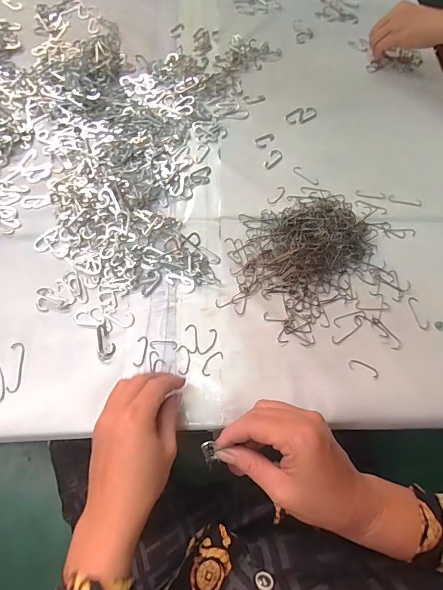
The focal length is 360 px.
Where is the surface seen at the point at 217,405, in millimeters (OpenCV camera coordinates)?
(-5, 120, 391)

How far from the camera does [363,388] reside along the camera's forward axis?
1.335ft

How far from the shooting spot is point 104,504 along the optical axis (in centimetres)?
26.7

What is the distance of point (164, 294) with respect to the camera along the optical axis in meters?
0.436

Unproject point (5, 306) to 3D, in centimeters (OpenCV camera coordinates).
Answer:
(-25.4, 1.4, 42.5)

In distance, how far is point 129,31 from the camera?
61.6 centimetres

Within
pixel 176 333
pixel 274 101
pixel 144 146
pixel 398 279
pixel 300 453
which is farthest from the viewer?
pixel 274 101

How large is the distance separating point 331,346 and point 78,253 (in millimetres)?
327

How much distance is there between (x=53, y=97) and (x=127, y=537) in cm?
57.1

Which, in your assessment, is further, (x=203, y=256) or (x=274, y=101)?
(x=274, y=101)

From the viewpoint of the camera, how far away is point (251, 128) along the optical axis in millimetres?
548

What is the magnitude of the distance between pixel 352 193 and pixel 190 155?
23.8 centimetres

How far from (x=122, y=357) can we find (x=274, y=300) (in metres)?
0.189

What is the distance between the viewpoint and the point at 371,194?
20.21 inches

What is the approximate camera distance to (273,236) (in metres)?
0.464

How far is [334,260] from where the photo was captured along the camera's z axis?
1.469 ft

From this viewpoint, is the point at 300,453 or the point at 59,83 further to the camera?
the point at 59,83

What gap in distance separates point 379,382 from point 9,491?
1.112 m

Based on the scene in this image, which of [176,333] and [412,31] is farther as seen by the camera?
[412,31]

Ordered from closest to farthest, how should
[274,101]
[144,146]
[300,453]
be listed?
[300,453], [144,146], [274,101]

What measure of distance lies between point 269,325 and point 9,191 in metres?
0.385

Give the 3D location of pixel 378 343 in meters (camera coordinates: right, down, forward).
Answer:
(0.187, 0.057, 0.429)

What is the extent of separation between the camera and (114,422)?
285 mm
